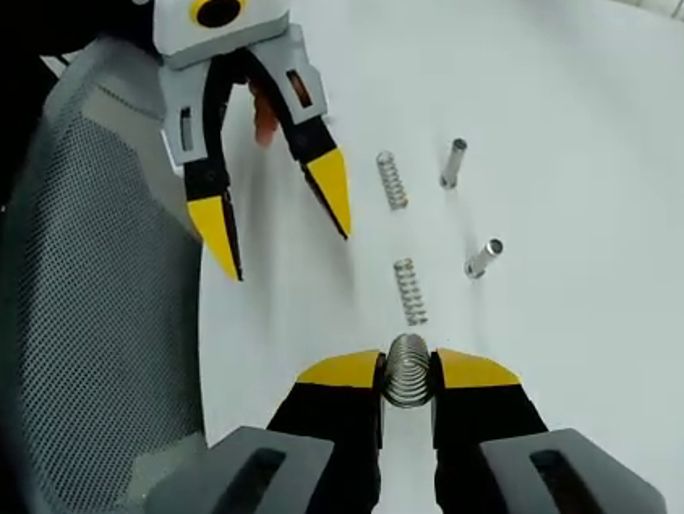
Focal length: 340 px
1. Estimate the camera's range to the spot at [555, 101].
30.8 cm
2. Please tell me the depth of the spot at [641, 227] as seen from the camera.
25.1 cm
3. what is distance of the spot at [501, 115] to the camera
30.8 cm
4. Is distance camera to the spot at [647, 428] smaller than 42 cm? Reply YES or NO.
YES
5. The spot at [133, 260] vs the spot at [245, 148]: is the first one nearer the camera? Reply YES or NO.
YES
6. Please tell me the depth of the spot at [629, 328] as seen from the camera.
22.6 cm
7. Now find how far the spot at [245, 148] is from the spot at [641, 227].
41.5 cm
